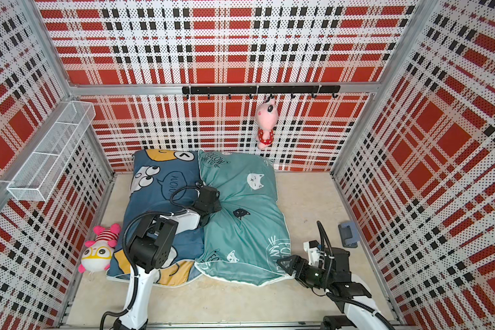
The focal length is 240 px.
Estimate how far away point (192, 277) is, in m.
0.885
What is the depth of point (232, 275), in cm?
89.2
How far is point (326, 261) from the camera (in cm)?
68.9
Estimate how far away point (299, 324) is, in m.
0.809
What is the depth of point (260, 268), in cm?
89.1
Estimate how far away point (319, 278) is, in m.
0.719
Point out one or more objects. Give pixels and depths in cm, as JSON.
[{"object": "blue cartoon pillowcase pillow", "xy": [162, 180], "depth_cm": 99.7}, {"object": "small grey blue device", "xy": [349, 235], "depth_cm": 96.8}]
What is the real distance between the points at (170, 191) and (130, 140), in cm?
36.8
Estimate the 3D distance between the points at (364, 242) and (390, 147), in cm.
41.2
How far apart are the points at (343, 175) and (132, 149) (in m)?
1.071
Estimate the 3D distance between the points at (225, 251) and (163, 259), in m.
0.363
